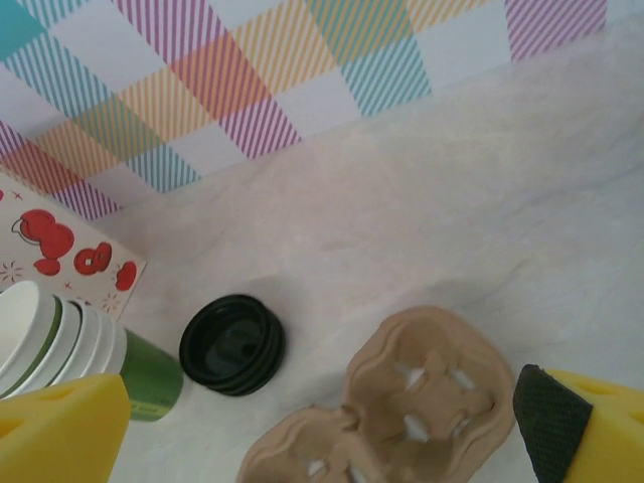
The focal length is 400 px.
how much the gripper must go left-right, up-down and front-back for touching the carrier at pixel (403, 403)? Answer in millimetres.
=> Right: 63 millimeters / down: 170 millimeters / forward: 148 millimeters.
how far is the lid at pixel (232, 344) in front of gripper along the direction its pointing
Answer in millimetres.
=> 228 millimeters.
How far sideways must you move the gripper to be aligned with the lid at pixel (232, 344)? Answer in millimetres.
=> Left: 83 millimeters.
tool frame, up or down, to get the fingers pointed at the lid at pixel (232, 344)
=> Down.
